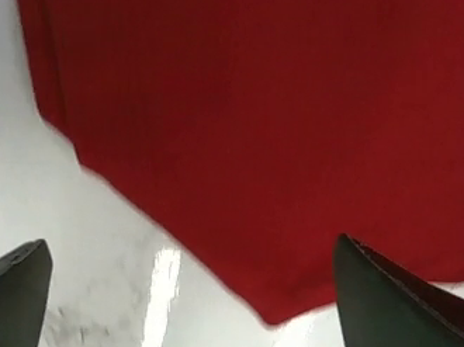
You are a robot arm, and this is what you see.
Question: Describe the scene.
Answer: A dark red piece of fabric covers much of the view, lying on a pale, shiny surface with a bright streak of reflected light. Two dark gripper fingers reach in from the lower left and lower right corners.

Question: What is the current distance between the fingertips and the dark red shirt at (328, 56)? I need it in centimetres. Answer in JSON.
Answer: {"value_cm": 9}

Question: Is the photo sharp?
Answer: No, it looks soft and somewhat blurry.

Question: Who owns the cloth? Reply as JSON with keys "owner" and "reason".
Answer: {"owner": null, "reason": "The photo can't show who owns the cloth."}

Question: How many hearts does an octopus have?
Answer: An octopus has three hearts.

